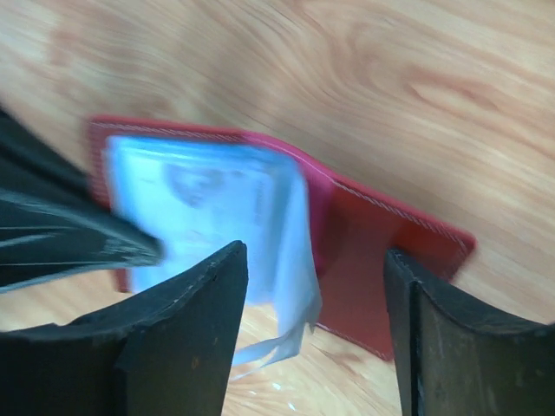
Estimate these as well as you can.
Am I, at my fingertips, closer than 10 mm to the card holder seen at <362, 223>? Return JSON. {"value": false}
